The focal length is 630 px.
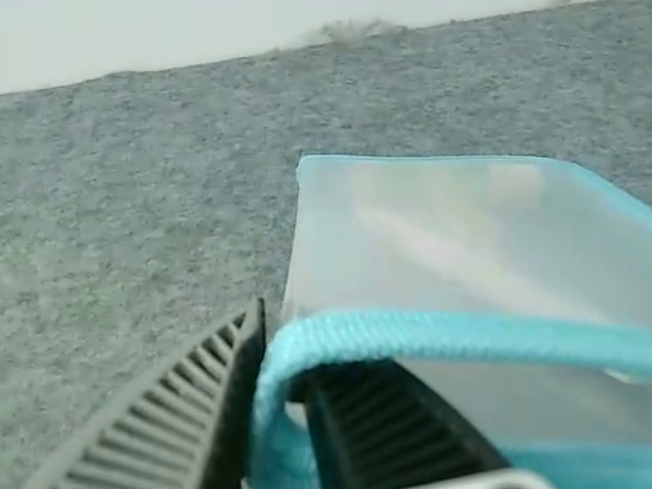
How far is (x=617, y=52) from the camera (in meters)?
0.316

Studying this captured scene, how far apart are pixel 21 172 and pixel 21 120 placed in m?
0.050

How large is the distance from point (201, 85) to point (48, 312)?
158 millimetres

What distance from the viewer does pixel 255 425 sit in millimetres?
110

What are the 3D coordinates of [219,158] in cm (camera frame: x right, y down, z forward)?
(-5.1, -4.2, 30.2)

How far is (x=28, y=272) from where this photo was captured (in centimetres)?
26.7

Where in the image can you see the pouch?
[503, 254]

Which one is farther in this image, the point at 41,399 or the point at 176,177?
the point at 176,177

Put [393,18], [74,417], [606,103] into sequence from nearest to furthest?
[74,417]
[606,103]
[393,18]

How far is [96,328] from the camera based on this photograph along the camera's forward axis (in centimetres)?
24.1

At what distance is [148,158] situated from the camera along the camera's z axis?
0.310 metres

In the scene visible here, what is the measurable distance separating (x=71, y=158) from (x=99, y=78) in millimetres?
76

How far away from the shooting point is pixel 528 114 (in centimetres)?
29.1

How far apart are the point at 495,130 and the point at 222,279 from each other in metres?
0.142

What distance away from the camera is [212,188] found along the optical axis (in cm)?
28.7

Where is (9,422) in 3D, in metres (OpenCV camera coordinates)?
(-0.108, 0.060, 0.219)

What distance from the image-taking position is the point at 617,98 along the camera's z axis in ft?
0.952

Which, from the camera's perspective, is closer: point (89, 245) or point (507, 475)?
point (507, 475)
